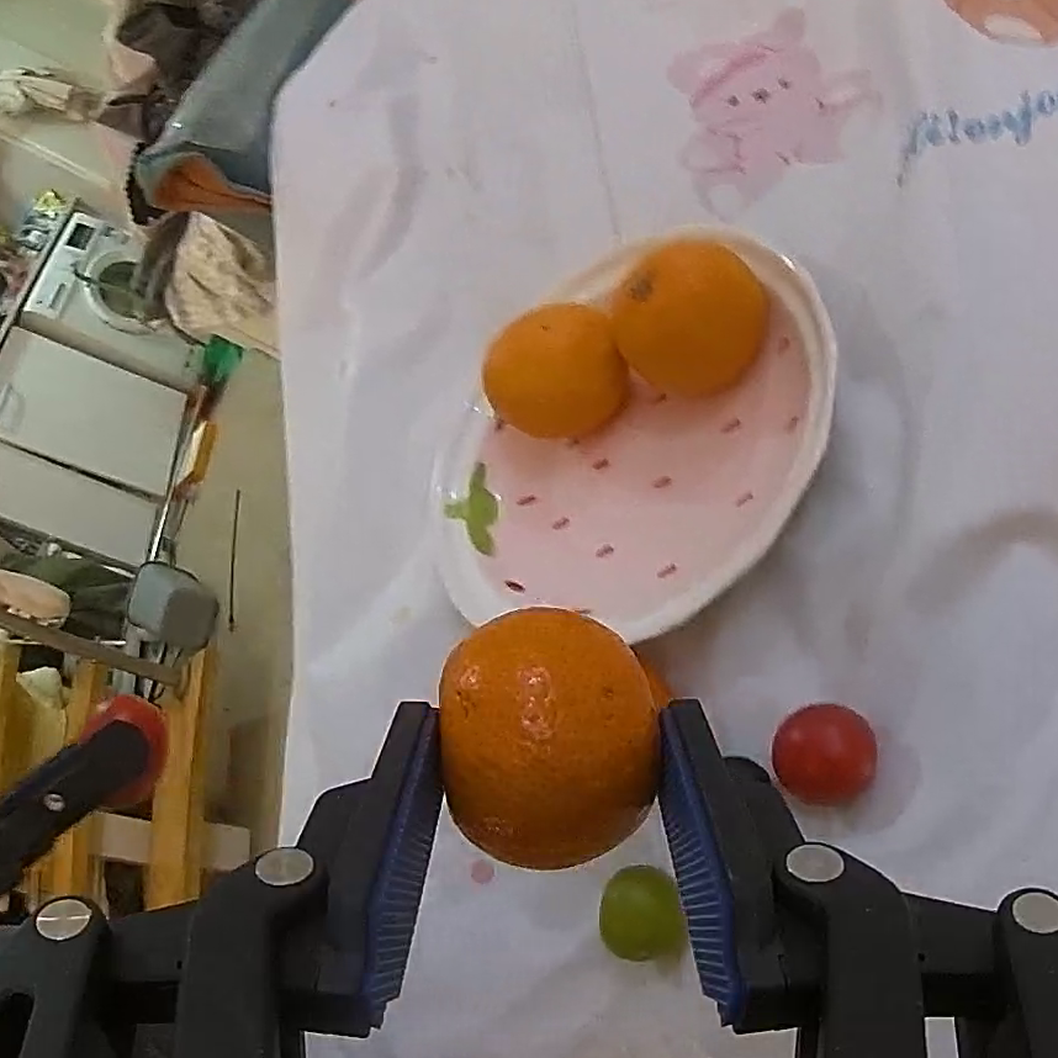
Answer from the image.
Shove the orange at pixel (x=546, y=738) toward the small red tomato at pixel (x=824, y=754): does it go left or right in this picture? Right
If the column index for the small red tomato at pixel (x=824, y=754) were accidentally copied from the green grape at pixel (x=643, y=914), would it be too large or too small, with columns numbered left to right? Too small
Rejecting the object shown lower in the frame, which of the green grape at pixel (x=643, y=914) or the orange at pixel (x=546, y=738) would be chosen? The orange
